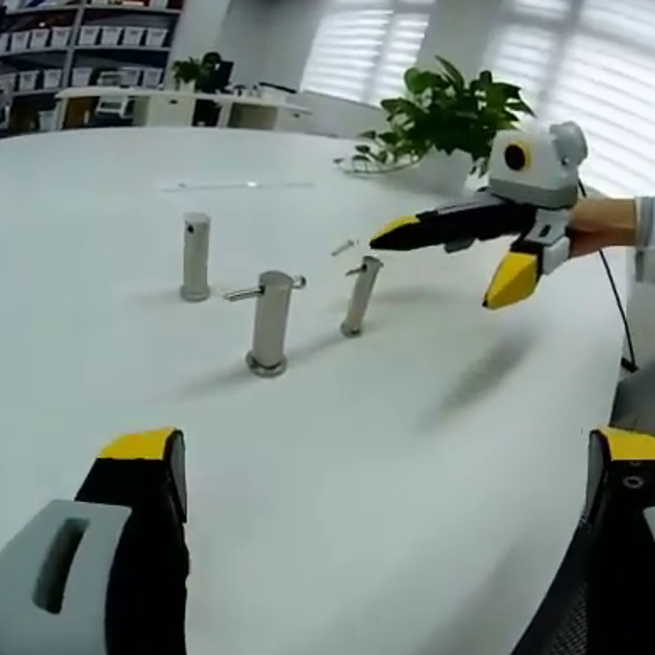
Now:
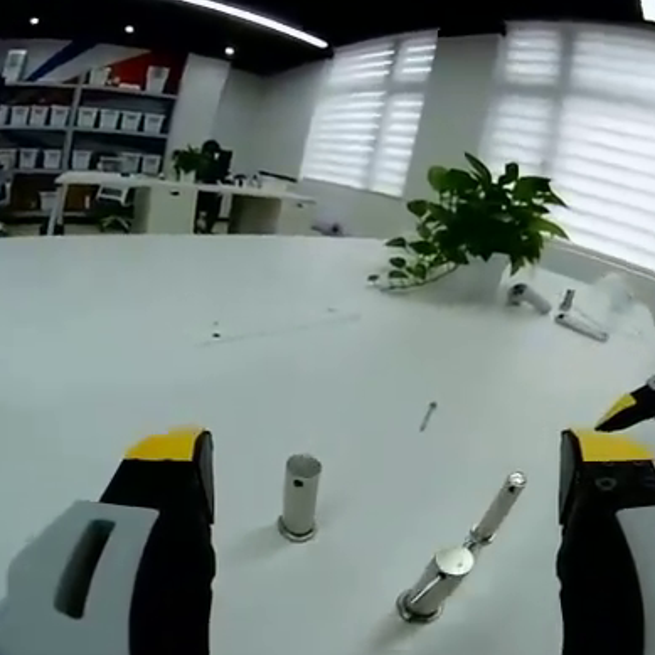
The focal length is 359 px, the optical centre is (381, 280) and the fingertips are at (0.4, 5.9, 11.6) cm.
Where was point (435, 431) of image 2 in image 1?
[346, 258]
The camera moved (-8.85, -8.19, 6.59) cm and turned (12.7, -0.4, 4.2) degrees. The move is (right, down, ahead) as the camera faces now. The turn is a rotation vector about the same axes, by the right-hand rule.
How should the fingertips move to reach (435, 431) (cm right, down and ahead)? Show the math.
In image 1: (346, 258)
Lens distortion: too large to triangulate
Depth: about 32.8 cm
Right of the camera: about 5.3 cm
Down from the camera: about 14.9 cm
Offset = (right, down, depth) - fingertips = (5.3, 14.9, 32.8) - (0.4, 5.9, 11.6) = (4.9, 9.0, 21.2) cm
Would closing now pinch that exact spot? no
